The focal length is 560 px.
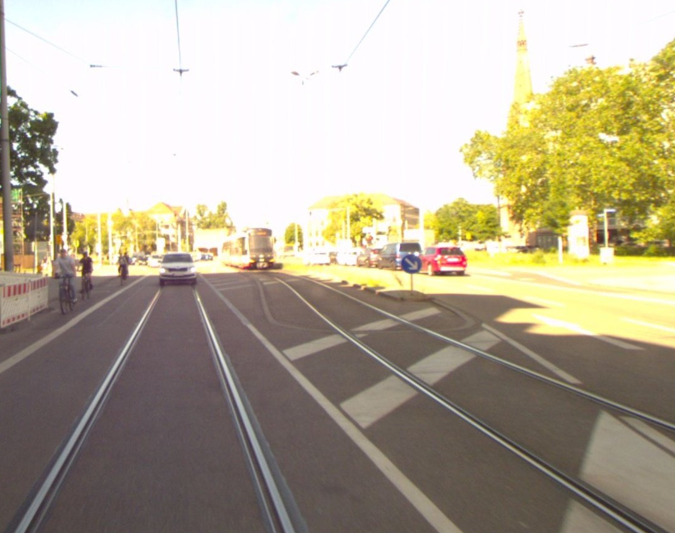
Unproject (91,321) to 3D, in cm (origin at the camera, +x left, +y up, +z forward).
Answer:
(630, -142, 1331)

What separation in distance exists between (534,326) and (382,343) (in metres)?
4.03

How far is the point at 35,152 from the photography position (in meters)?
25.6

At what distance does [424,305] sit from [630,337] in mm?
5797

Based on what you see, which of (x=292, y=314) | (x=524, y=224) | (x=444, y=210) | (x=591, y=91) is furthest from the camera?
(x=524, y=224)

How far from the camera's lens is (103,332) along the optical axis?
447 inches

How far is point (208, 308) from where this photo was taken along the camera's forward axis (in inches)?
619

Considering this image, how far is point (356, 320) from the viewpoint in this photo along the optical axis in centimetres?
1306

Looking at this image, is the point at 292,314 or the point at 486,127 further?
the point at 486,127

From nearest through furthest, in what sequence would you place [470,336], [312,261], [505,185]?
[470,336] < [312,261] < [505,185]

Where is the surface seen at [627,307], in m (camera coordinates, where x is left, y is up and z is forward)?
(-7.04, -1.04, 17.32)

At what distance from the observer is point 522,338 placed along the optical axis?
11.0 metres

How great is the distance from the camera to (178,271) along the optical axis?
26.1 m

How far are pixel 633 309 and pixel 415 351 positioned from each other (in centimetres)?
946

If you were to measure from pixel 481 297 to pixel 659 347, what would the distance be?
9.11m

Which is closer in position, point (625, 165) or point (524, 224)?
point (625, 165)

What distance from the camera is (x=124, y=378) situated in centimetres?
718

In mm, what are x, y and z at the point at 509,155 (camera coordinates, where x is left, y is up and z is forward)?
(-17277, 12269, 69327)

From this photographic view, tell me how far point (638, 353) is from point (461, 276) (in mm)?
23529

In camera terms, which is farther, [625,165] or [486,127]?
[486,127]

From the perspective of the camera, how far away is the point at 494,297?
63.9 feet

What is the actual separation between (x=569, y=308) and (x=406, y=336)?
716cm

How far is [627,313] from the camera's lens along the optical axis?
15.7 meters
